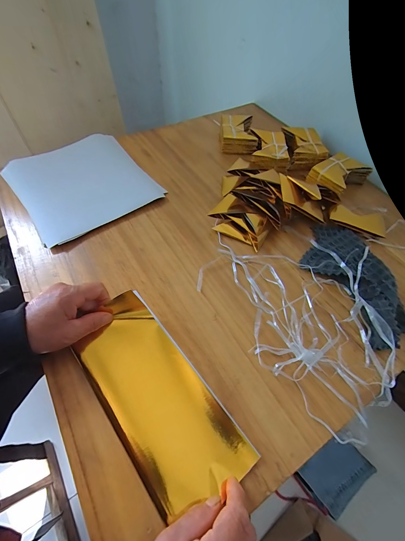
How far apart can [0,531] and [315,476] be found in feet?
2.034

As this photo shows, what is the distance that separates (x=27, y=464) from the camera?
0.557 meters

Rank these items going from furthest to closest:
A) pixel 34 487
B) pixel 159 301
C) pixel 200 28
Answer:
1. pixel 200 28
2. pixel 34 487
3. pixel 159 301

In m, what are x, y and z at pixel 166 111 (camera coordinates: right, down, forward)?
(-0.167, -0.749, 1.152)

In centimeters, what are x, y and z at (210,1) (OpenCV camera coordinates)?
(2.6, -83.7, 76.3)

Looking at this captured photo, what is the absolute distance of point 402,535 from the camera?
0.613 m

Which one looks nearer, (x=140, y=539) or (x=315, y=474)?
(x=140, y=539)

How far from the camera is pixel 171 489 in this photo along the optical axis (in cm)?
23.4

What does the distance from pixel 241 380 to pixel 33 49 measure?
1044mm

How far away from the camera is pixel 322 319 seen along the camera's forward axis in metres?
0.349

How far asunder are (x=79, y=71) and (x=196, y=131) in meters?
0.564

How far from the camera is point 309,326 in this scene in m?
0.332

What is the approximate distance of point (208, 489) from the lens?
0.766 feet

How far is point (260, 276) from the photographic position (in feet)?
1.230

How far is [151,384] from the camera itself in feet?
0.954

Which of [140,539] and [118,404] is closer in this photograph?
[140,539]

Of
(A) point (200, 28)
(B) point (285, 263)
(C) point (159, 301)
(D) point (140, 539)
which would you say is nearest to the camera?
(D) point (140, 539)

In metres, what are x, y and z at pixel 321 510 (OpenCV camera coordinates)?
(0.274, 0.552, 0.565)

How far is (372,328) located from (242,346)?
0.175 meters

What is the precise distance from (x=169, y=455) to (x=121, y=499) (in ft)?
0.178

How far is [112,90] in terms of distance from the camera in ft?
3.002

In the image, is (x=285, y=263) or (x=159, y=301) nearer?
(x=159, y=301)

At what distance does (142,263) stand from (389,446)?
90.6 centimetres
